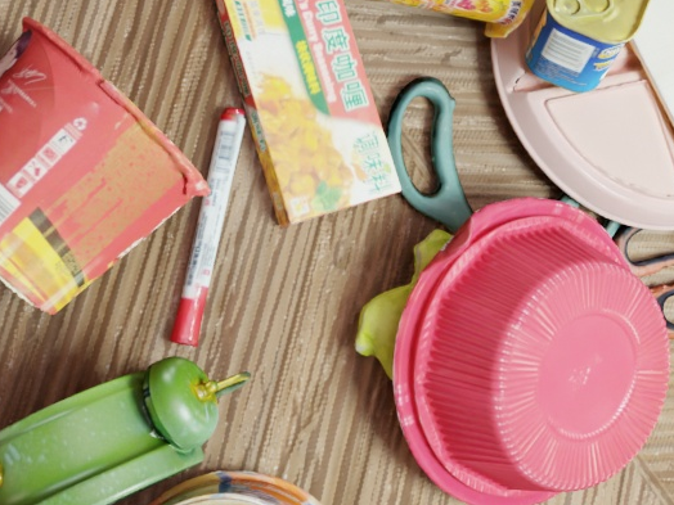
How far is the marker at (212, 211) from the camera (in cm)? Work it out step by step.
Edge pixels: (234, 107), (183, 345)
True size across the line of sight ≈ 14.6 cm
Apparent size = √((234 - 183)² + (345 - 107)²) = 243 px
Focal length ≈ 1180 px
Depth = focal length × true size / apparent size = 1180 × 14.6 / 243 = 70.9 cm
